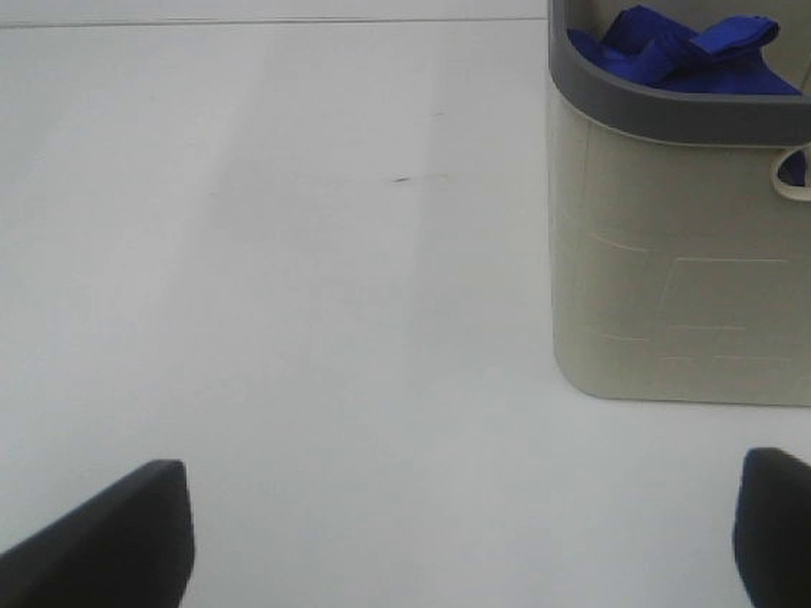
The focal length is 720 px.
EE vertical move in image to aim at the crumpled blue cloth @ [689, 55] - Up.
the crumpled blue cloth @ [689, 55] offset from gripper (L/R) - Right: 15.3 cm.
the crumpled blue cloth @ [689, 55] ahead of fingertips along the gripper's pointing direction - 38.3 cm.
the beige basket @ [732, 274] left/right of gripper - Right.
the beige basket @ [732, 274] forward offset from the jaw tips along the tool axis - 20.2 cm.
